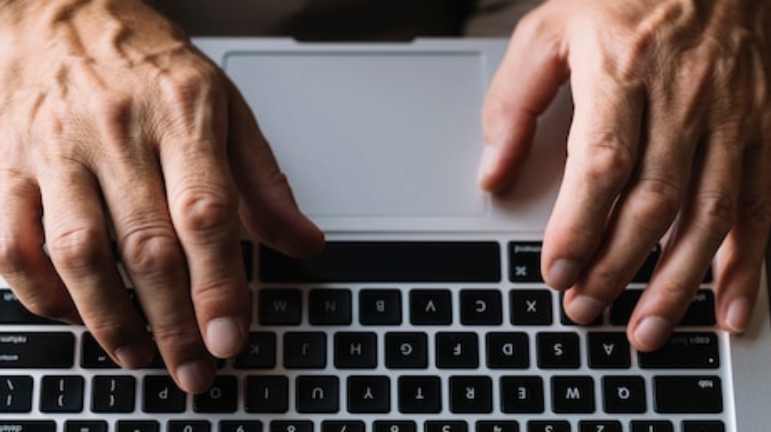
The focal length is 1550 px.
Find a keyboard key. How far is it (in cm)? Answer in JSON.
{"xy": [32, 351], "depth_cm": 58.0}
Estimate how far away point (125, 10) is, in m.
0.614
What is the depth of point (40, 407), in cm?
57.5
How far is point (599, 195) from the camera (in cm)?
56.6
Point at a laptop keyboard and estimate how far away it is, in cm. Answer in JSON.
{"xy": [371, 387], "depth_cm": 57.7}
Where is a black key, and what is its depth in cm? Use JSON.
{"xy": [388, 262], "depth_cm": 59.0}
